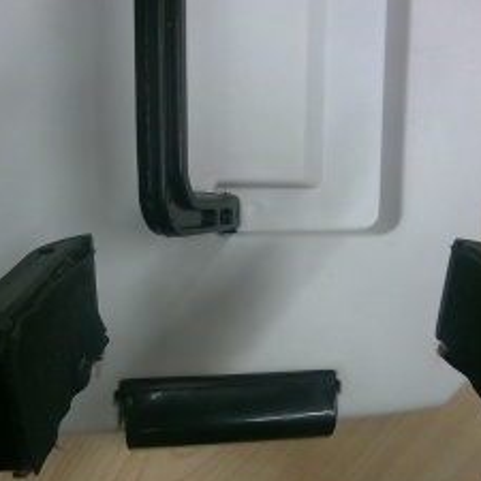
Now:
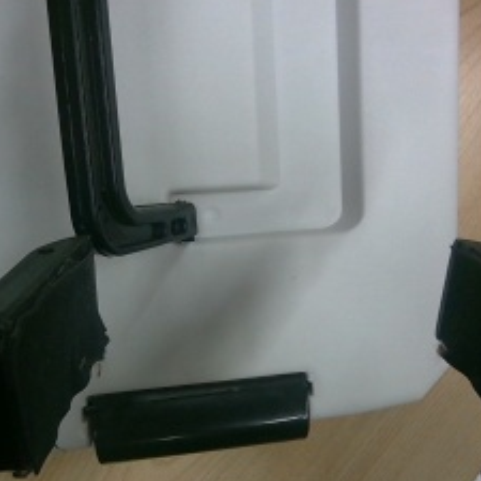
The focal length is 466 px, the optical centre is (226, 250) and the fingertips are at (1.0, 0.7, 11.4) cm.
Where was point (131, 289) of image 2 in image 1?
[175, 275]
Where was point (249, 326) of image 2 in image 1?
[283, 320]
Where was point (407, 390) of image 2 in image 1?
[431, 394]
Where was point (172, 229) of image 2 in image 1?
[221, 218]
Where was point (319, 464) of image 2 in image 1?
[335, 466]
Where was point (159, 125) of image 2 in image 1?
[212, 118]
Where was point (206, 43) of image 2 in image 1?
[262, 44]
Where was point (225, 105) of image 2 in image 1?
[276, 104]
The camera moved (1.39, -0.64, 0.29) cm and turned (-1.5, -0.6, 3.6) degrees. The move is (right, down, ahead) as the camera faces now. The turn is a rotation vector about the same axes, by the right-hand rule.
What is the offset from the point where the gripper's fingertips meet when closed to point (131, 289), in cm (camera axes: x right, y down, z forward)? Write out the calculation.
Same point in image 1: (175, 275)
Lens distortion: small
Corrected for the turn = (175, 275) rotated by (1.5, 0.6, -3.6) degrees = (181, 266)
Parallax in x = 181 - 131 = 50 px
Pixels from centre = 181 - 226 = -45 px
Depth = (focal length * move right - pixels from centre * move ahead) / parallax = (466 * 1.39 - (-45) * 0.29) / 50 = (647.74 - (-13.05)) / 50 = 660.79 / 50 = 13.2 cm
Right of the camera = (x - centre x) * depth / focal length = (131 - 226) * 13.2 / 466 = -2.7 cm
Down from the camera = (y - centre y) * depth / focal length = (289 - 250) * 13.2 / 466 = 1.1 cm
From the fingertips = (right, down, depth) - fingertips = (-2.7, 1.1, 13.2) - (1.0, 0.7, 11.4) = (-3.7, 0.4, 1.8) cm
If I closed now, would that point be between the fingertips? no
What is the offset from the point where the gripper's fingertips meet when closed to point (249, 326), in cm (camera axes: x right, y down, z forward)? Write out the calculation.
Same point in image 1: (283, 320)
Lens distortion: small
Corrected for the turn = (283, 320) rotated by (1.5, 0.6, -3.6) degrees = (292, 304)
Parallax in x = 292 - 249 = 43 px
Pixels from centre = 292 - 226 = 66 px
Depth = (focal length * move right - pixels from centre * move ahead) / parallax = (466 * 1.39 - 66 * 0.29) / 43 = (647.74 - 19.14) / 43 = 628.6 / 43 = 14.6 cm
Right of the camera = (x - centre x) * depth / focal length = (249 - 226) * 14.6 / 466 = 0.7 cm
Down from the camera = (y - centre y) * depth / focal length = (326 - 250) * 14.6 / 466 = 2.4 cm
From the fingertips = (right, down, depth) - fingertips = (0.7, 2.4, 14.6) - (1.0, 0.7, 11.4) = (-0.3, 1.7, 3.2) cm
If I closed now, would that point be between the fingertips? no
